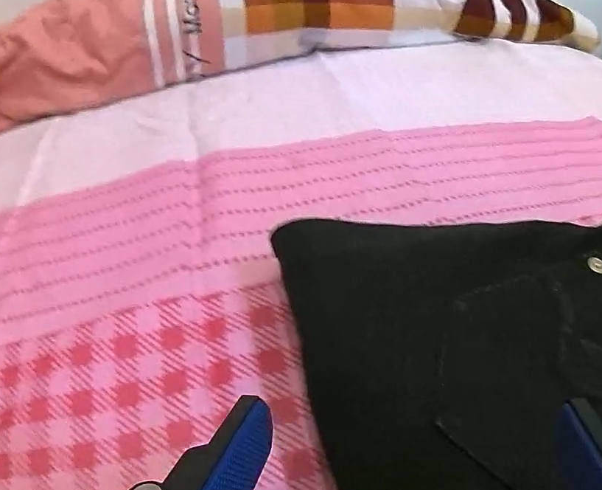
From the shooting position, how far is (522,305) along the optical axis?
0.182 metres

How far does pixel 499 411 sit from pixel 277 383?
100mm

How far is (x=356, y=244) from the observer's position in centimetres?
21.5

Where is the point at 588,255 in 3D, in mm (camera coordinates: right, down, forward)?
(149, 4, 203)

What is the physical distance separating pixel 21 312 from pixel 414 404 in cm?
23.2

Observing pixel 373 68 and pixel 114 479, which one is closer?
pixel 114 479

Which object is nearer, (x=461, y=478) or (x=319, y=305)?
(x=461, y=478)

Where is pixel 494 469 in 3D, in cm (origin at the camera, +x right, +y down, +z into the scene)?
(6.3, 7.7, 13.1)

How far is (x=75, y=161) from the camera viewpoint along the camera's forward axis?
0.349 metres

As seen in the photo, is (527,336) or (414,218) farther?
(414,218)

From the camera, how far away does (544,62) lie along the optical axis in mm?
496

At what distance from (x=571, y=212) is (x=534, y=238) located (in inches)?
4.07

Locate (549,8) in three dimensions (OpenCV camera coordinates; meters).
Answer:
(0.333, -0.354, 0.519)

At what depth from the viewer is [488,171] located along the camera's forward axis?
31.6 centimetres

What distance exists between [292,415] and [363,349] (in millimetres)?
47

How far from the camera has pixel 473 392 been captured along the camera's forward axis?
154 millimetres

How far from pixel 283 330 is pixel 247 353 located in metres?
0.022

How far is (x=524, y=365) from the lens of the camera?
6.31 inches

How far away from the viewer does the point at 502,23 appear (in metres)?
0.508

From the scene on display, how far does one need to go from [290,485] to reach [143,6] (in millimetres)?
440

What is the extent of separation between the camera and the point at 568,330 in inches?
6.73

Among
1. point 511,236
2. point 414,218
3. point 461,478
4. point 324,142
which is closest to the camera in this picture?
point 461,478

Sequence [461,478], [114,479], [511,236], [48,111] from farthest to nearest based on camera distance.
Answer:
[48,111], [511,236], [114,479], [461,478]
